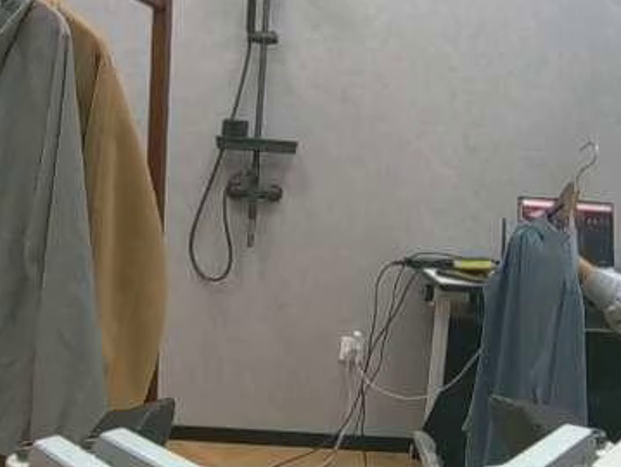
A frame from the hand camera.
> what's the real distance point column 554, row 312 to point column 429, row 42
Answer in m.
~1.4 m
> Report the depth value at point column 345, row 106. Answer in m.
~2.4 m
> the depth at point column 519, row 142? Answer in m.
~2.5 m
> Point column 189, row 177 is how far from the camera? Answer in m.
~2.4 m
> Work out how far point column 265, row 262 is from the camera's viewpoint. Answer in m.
~2.5 m
